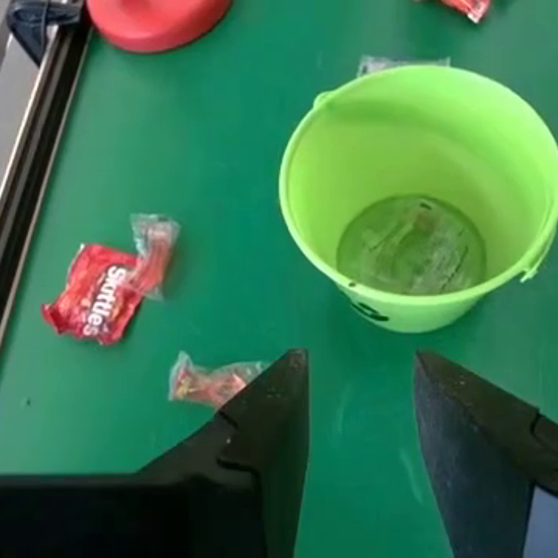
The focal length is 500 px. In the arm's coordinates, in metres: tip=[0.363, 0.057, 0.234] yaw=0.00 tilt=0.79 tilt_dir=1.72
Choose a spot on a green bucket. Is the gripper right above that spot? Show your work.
Green bucket: at (422, 132)
Spot straight below the gripper: (389, 463)
Gap right in the picture: about 0.035 m
Gap up in the picture: about 0.197 m
Picture right, in the arm's axes = (cos(yaw), sin(yaw)) = (cos(0.00), sin(0.00)) = (1.000, 0.000)
Picture up, in the arm's axes = (-sin(yaw), cos(yaw)) = (0.000, 1.000)
Move = gap right * picture right + gap up * picture up = 0.035 * (1.000, 0.000) + 0.197 * (0.000, 1.000) = (0.035, 0.197) m
New position = tip + move = (0.363, 0.057) + (0.035, 0.197) = (0.398, 0.254) m
Distance to move = sqrt(0.035^2 + 0.197^2) = 0.200 m
Lined up (within 0.02 m)? 0.200 >= 0.02, so no
